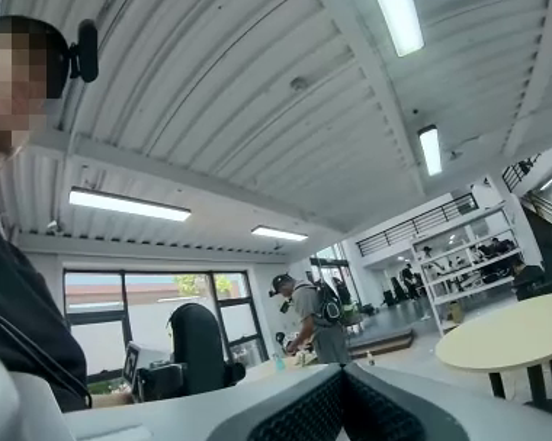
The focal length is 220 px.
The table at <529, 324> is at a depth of 584 millimetres.
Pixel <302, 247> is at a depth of 5802 millimetres.
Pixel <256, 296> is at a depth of 5017 millimetres.
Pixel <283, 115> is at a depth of 2061 millimetres.
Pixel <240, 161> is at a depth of 2548 millimetres.
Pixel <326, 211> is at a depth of 4196 millimetres.
